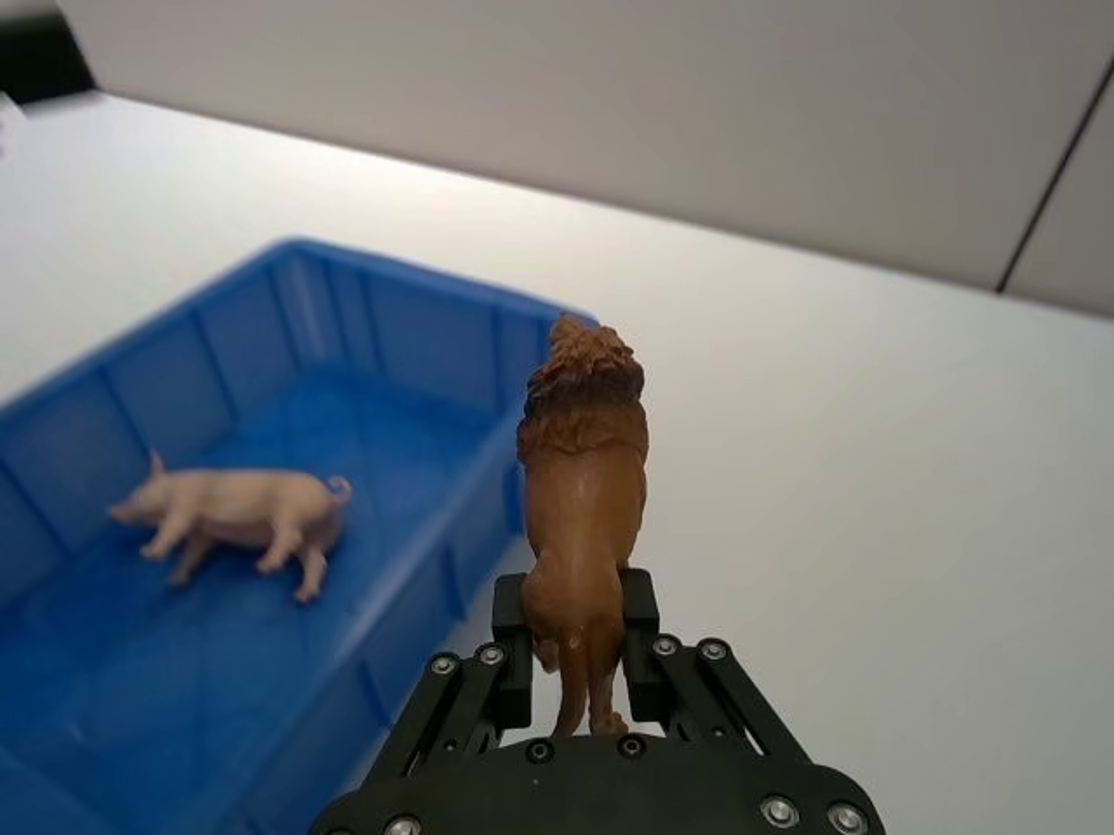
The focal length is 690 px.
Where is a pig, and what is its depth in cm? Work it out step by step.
Position in the image: (235, 512)
Opposite edges: (112, 510), (334, 541)
Span in the image = sqrt((334 - 112)^2 + (541 - 510)^2) = 224 px
True span: about 9.0 cm
Distance from the camera = focal length * true span / span in the image = 690 * 9.0 / 224 = 27.7 cm
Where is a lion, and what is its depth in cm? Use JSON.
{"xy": [582, 505], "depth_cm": 15.8}
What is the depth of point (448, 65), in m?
0.54
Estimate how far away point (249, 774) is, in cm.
15.9
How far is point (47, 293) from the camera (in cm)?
43.9
